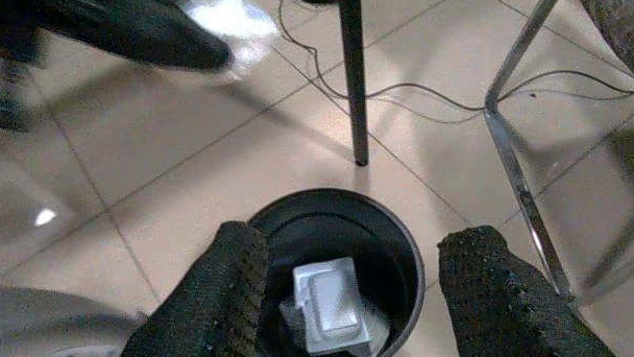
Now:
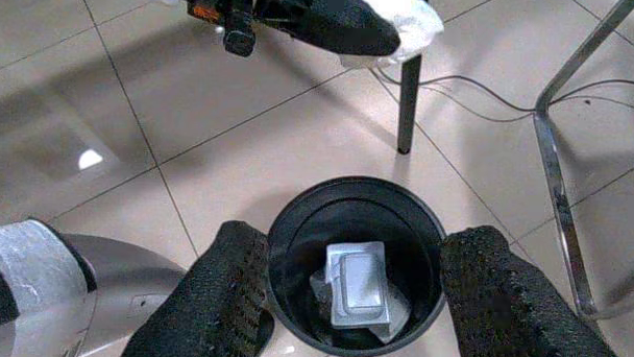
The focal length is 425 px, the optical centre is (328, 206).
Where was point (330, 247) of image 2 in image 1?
[296, 270]
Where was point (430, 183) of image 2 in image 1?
[392, 192]
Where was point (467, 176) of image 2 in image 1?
[428, 180]
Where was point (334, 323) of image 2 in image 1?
[310, 350]
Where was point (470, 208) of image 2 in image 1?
[436, 211]
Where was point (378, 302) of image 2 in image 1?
[354, 321]
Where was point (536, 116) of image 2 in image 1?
[487, 114]
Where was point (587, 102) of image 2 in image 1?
[533, 96]
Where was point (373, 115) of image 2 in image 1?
[326, 131]
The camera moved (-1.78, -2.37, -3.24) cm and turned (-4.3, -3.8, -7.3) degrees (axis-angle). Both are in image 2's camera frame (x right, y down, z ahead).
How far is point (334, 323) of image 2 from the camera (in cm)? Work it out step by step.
Match in image 1: (310, 350)
Lens distortion: small
Corrected for the turn = (310, 350) rotated by (4.3, 3.8, 7.3) degrees = (323, 314)
Parallax in x = 323 - 334 = -11 px
Pixels from centre = 323 - 328 = -5 px
Depth = (focal length * move right - pixels from centre * move ahead) / parallax = (425 * (-1.78) - (-5) * (-3.24)) / (-11) = (-756.5 - 16.2) / (-11) = -772.7 / (-11) = 70.2 cm
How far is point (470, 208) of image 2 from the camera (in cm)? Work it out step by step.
Match in image 1: (436, 211)
Lens distortion: small
Corrected for the turn = (436, 211) rotated by (4.3, 3.8, 7.3) degrees = (467, 195)
Parallax in y = 195 - 208 = -13 px
Pixels from centre = 195 - 206 = -11 px
Depth = (focal length * move down - pixels from centre * move ahead) / parallax = (425 * (-2.37) - (-11) * (-3.24)) / (-13) = (-1007.25 - 35.64) / (-13) = -1042.89 / (-13) = 80.2 cm
